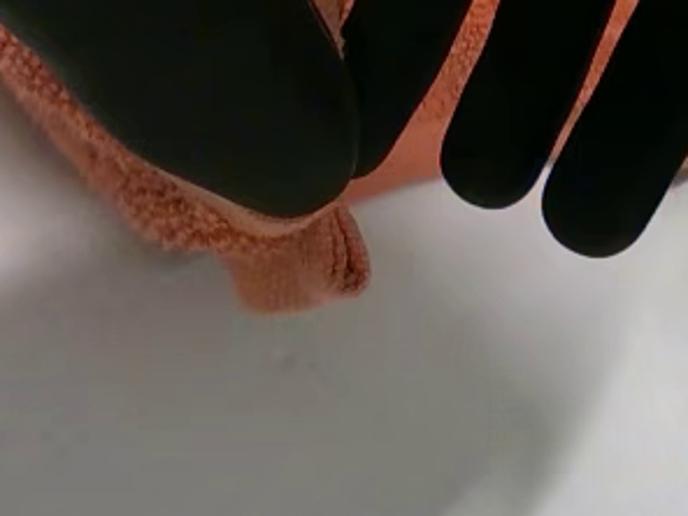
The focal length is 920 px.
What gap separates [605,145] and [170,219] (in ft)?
0.274

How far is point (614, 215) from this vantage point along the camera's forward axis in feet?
0.414

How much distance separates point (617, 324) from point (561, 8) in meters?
0.123

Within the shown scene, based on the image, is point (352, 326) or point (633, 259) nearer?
point (352, 326)

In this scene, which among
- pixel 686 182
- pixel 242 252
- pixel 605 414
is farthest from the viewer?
pixel 686 182

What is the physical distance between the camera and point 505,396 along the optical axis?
20.1 cm

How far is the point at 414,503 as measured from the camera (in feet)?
0.570

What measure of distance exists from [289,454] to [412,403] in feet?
0.103

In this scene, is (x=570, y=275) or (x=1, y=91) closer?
(x=1, y=91)

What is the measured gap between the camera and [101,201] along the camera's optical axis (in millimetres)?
182

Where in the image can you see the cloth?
(268, 228)

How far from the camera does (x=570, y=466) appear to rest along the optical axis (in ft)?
0.647

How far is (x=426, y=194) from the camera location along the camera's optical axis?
228 mm

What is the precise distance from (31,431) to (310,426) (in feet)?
0.159

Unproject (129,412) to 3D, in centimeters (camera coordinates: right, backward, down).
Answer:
(-3.6, -16.0, 2.6)

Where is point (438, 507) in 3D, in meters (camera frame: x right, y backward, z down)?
(0.018, -0.176, 0.048)

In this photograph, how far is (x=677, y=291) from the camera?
10.02 inches

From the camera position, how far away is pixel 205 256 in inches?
7.30
